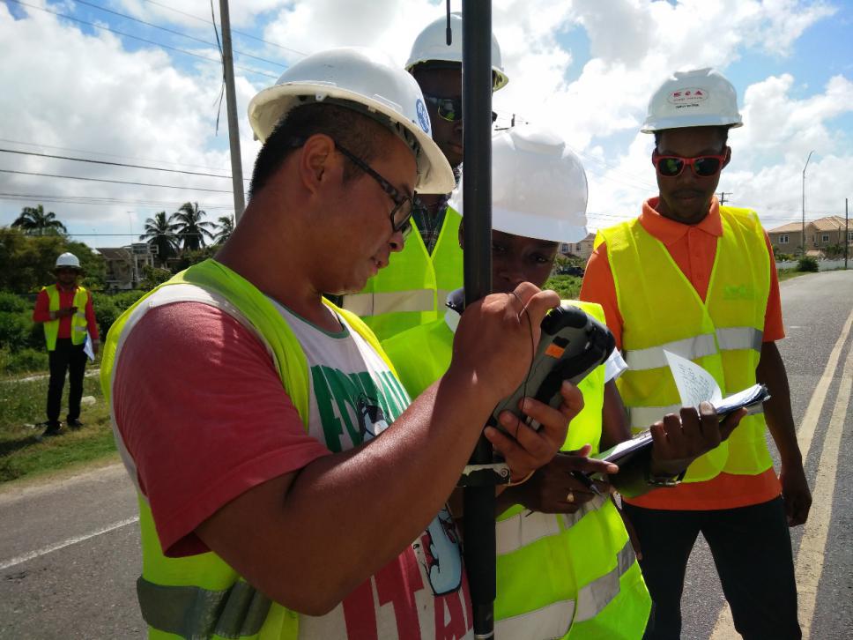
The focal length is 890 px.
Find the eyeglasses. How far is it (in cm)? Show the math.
Pixel: (398, 198)
Opposite edges: (336, 141), (411, 230)
Apparent size = sqrt((411 - 336)^2 + (230 - 141)^2) = 116 px
Physical size: about 16.9 cm
Distance = focal length * physical size / apparent size = 890 * 16.9 / 116 = 129.7 cm
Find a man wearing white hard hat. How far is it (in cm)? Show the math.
Pixel: (431, 212)
Opposite edges: (399, 331), (460, 16)
Apparent size = sqrt((460 - 399)^2 + (331 - 16)^2) = 321 px
Physical size: about 82.6 cm
Distance = focal length * physical size / apparent size = 890 * 82.6 / 321 = 229.0 cm
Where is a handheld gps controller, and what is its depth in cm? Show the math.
Pixel: (560, 359)
Opposite edges: (500, 428), (595, 319)
Apparent size = sqrt((595 - 500)^2 + (428 - 319)^2) = 145 px
Physical size: about 19.7 cm
Distance = focal length * physical size / apparent size = 890 * 19.7 / 145 = 120.9 cm
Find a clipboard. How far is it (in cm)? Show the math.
Pixel: (721, 407)
Opposite edges: (590, 457), (768, 391)
Apparent size = sqrt((768 - 590)^2 + (457 - 391)^2) = 190 px
Physical size: about 33.2 cm
Distance = focal length * physical size / apparent size = 890 * 33.2 / 190 = 155.5 cm
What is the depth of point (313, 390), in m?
1.18
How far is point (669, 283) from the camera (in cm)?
209.6
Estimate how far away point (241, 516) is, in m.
0.98
